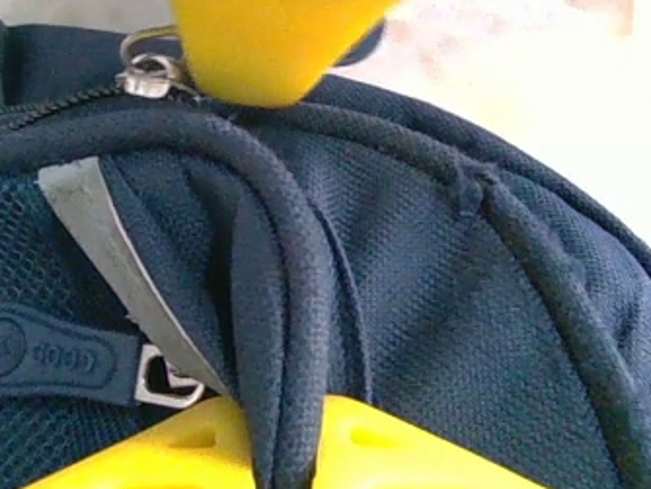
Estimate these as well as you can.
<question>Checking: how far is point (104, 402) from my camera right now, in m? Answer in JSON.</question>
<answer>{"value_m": 0.105}</answer>
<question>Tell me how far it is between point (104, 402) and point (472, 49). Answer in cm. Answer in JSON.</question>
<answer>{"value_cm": 18.2}</answer>
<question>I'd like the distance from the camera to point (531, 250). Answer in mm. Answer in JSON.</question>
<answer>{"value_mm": 114}</answer>
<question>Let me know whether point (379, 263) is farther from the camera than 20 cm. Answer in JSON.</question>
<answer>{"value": false}</answer>
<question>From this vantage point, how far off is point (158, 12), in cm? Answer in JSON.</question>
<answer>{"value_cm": 26.7}</answer>
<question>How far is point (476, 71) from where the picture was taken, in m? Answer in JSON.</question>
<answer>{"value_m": 0.244}</answer>
